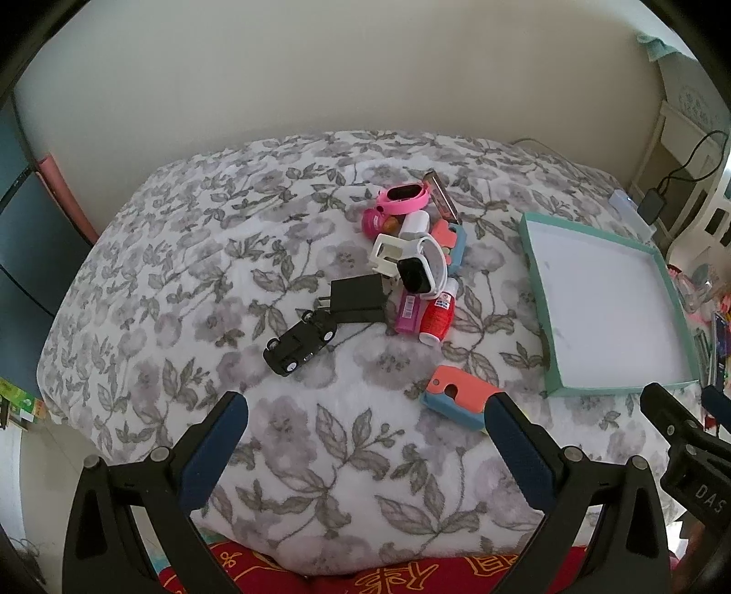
If this image were mirrored left-to-right, would the black toy car at pixel (295, 347) then be to the left or right of the red bottle at pixel (440, 310)?
=> right
If a plate must go to the left of both the black toy car at pixel (295, 347) and the red bottle at pixel (440, 310) in the image, which one must it go beside, the red bottle at pixel (440, 310) or the black toy car at pixel (295, 347)?
=> the black toy car
